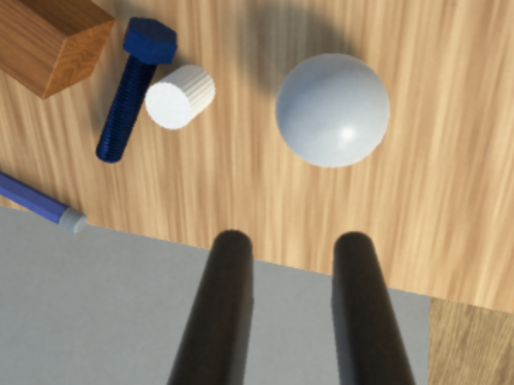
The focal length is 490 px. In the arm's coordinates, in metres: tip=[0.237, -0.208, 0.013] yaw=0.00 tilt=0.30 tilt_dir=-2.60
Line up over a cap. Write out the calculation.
Cap: at (180, 96)
Spot straight below the gripper: (341, 150)
Gap right in the image: about -0.064 m
Gap up in the image: about 0.007 m
Image right, in the arm's axes = (cos(yaw), sin(yaw)) = (cos(0.00), sin(0.00)) = (1.000, 0.000)
Image up, in the arm's axes = (-sin(yaw), cos(yaw)) = (0.000, 1.000)
Move = gap right * image right + gap up * image up = -0.064 * (1.000, 0.000) + 0.007 * (0.000, 1.000) = (-0.064, 0.007) m
New position = tip + move = (0.237, -0.208) + (-0.064, 0.007) = (0.173, -0.201) m
Length of the move = sqrt((-0.064)^2 + 0.007^2) = 0.064 m
Lined up to begin with (within 0.02 m)? 0.064 >= 0.02, so no
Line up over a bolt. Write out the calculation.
Bolt: at (144, 57)
Spot straight below the gripper: (341, 150)
Gap right in the image: about -0.079 m
Gap up in the image: about 0.020 m
Image right, in the arm's axes = (cos(yaw), sin(yaw)) = (cos(0.00), sin(0.00)) = (1.000, 0.000)
Image up, in the arm's axes = (-sin(yaw), cos(yaw)) = (0.000, 1.000)
Move = gap right * image right + gap up * image up = -0.079 * (1.000, 0.000) + 0.020 * (0.000, 1.000) = (-0.079, 0.020) m
New position = tip + move = (0.237, -0.208) + (-0.079, 0.020) = (0.158, -0.188) m
Length of the move = sqrt((-0.079)^2 + 0.020^2) = 0.081 m
Lined up to begin with (within 0.02 m)? 0.081 >= 0.02, so no
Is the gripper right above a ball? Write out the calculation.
Ball: at (332, 110)
Spot straight below the gripper: (341, 150)
Gap right in the image: about -0.003 m
Gap up in the image: about 0.014 m
Image right, in the arm's axes = (cos(yaw), sin(yaw)) = (cos(0.00), sin(0.00)) = (1.000, 0.000)
Image up, in the arm's axes = (-sin(yaw), cos(yaw)) = (0.000, 1.000)
Move = gap right * image right + gap up * image up = -0.003 * (1.000, 0.000) + 0.014 * (0.000, 1.000) = (-0.003, 0.014) m
New position = tip + move = (0.237, -0.208) + (-0.003, 0.014) = (0.234, -0.194) m
Length of the move = sqrt((-0.003)^2 + 0.014^2) = 0.014 m
Lined up (within 0.02 m)? 0.014 < 0.02, so yes
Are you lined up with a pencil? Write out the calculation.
Pencil: at (4, 185)
Spot straight below the gripper: (341, 150)
Gap right in the image: about -0.177 m
Gap up in the image: about -0.059 m
Image right, in the arm's axes = (cos(yaw), sin(yaw)) = (cos(0.00), sin(0.00)) = (1.000, 0.000)
Image up, in the arm's axes = (-sin(yaw), cos(yaw)) = (0.000, 1.000)
Move = gap right * image right + gap up * image up = -0.177 * (1.000, 0.000) + (-0.059) * (0.000, 1.000) = (-0.177, -0.059) m
New position = tip + move = (0.237, -0.208) + (-0.177, -0.059) = (0.060, -0.267) m
Length of the move = sqrt((-0.177)^2 + (-0.059)^2) = 0.187 m
Lined up (within 0.02 m)? 0.187 >= 0.02, so no
